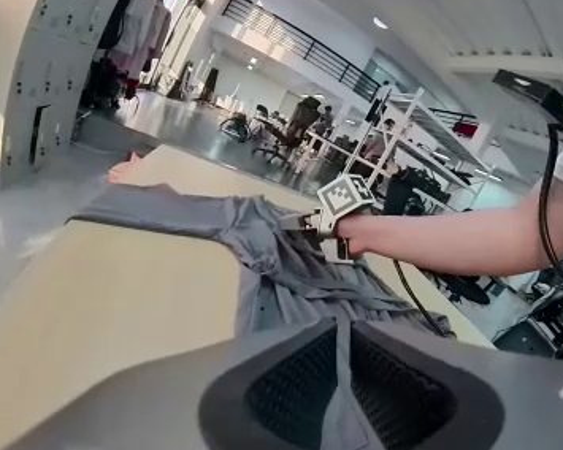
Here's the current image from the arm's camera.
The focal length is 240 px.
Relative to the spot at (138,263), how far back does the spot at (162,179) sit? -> 0.268 meters.
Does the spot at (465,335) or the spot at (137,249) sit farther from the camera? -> The spot at (465,335).
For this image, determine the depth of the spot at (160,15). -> 2.243 meters.
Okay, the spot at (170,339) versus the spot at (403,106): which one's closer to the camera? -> The spot at (170,339).
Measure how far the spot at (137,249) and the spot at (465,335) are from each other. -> 0.786 meters.
